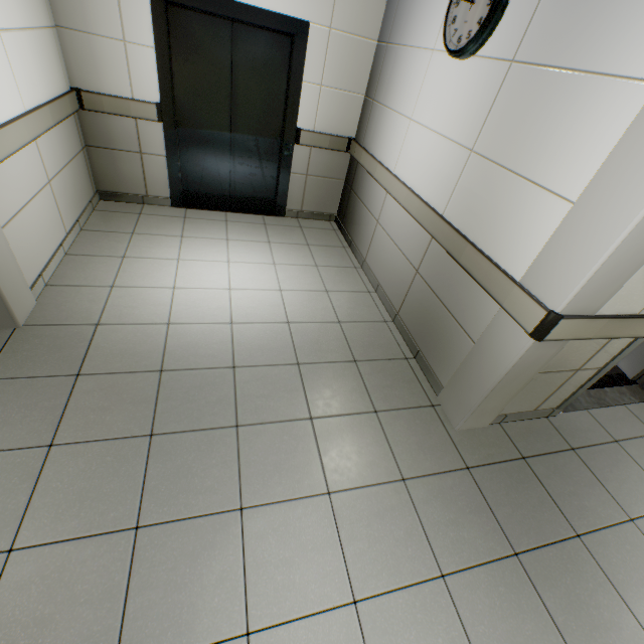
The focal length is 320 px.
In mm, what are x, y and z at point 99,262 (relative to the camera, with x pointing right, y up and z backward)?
(-2128, 572, -3074)

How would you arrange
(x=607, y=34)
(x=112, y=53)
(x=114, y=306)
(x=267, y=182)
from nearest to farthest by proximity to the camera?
(x=607, y=34), (x=114, y=306), (x=112, y=53), (x=267, y=182)

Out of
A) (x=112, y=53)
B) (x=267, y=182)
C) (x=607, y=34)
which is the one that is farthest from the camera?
(x=267, y=182)

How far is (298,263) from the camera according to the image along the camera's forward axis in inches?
149

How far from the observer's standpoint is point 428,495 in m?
2.00

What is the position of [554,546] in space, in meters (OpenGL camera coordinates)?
(1.39, -1.34, -1.92)

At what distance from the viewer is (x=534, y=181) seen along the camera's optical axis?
5.97 ft

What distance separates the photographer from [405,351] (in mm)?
2977

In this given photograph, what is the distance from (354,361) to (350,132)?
3101 millimetres

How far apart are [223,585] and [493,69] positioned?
3.30 meters

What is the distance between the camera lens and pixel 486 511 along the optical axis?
1999mm

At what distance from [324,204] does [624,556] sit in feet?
14.9

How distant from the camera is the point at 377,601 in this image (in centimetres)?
156

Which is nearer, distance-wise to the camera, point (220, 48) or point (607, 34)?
point (607, 34)

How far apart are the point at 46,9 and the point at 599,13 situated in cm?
411

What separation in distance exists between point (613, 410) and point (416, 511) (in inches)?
92.9

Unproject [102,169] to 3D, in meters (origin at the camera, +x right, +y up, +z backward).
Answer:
(-2.58, 1.79, -3.78)

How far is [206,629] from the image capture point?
1.38 m

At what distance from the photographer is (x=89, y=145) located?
141 inches

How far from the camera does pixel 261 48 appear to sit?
3475 mm

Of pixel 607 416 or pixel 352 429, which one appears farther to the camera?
pixel 607 416

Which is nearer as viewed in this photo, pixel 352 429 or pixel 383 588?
pixel 383 588

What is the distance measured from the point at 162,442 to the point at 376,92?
4012 mm
